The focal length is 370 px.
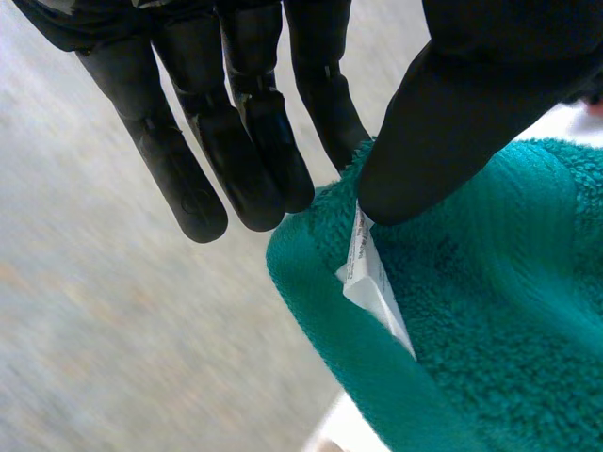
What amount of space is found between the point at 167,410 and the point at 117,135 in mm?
489

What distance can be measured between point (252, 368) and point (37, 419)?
1.105 feet

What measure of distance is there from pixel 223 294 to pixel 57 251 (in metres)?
0.28

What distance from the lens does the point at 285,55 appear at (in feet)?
2.57

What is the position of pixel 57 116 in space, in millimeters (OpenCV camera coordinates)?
(-428, -197, 638)

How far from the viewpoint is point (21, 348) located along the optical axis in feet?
1.88

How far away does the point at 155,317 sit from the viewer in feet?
2.08

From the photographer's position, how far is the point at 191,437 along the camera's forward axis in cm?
62.3

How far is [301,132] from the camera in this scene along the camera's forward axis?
2.519 ft

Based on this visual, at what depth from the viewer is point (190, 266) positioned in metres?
0.67

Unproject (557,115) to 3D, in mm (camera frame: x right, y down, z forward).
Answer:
(570, -255, 819)

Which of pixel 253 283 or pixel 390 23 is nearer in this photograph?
pixel 253 283

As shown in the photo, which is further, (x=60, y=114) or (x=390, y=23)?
(x=390, y=23)

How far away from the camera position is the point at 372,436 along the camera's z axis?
0.55 m

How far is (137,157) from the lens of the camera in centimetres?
66.7

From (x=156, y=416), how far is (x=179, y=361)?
9.4 cm
